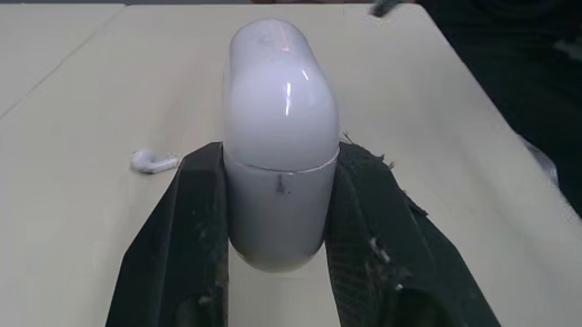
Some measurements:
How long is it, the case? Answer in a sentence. A ruler laid along the case would read about 51 mm.
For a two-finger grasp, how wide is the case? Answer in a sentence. Side to side, the width of the case is about 20 mm.
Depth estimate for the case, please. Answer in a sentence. The estimated depth of the case from the camera is 70 mm.
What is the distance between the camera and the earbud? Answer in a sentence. Seen from the camera, the earbud lies at a depth of 283 mm.
